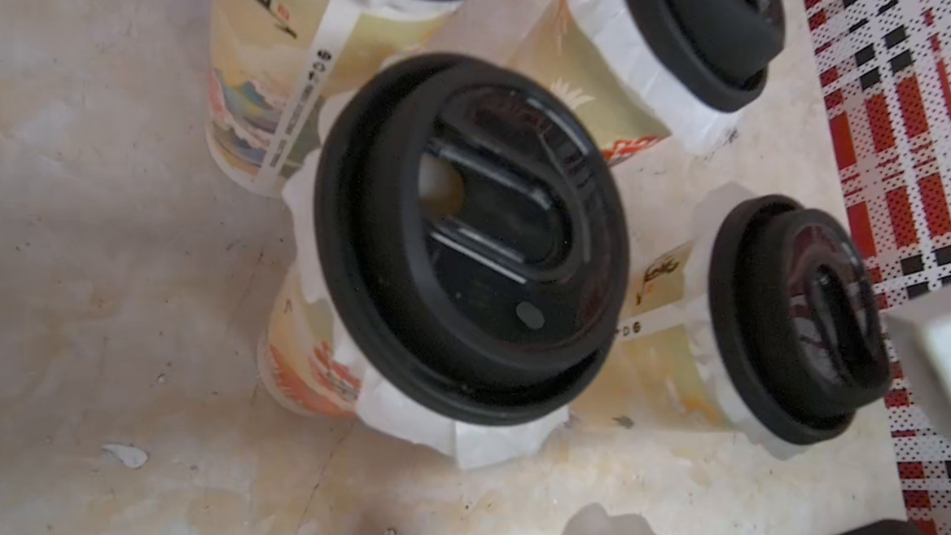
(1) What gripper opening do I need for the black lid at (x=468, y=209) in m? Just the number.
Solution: 0.079
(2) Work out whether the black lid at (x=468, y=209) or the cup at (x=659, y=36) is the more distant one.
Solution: cup
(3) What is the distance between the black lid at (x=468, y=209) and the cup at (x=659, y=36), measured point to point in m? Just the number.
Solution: 0.115
